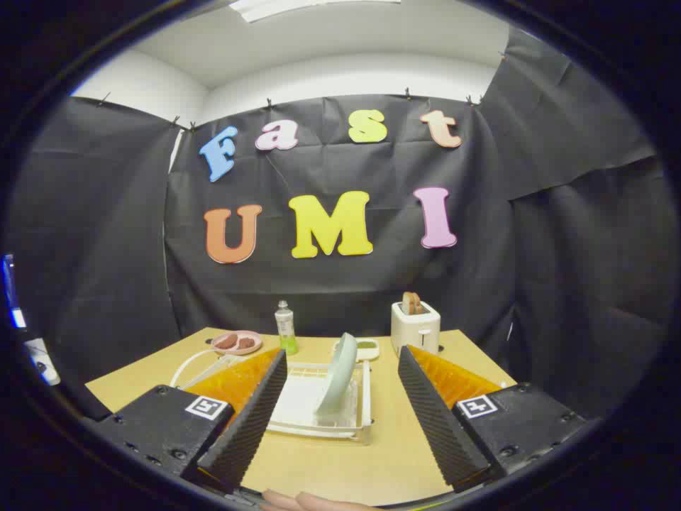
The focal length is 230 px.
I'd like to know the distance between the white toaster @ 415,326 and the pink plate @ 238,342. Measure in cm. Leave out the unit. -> 63.2
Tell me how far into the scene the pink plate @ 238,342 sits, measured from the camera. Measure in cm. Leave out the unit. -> 74.2
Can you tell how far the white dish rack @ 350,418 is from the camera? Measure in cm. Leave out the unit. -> 35.7
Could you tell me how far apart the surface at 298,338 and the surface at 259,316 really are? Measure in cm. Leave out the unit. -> 23.9
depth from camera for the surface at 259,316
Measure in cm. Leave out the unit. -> 96.0
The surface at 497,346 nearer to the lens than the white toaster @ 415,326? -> no
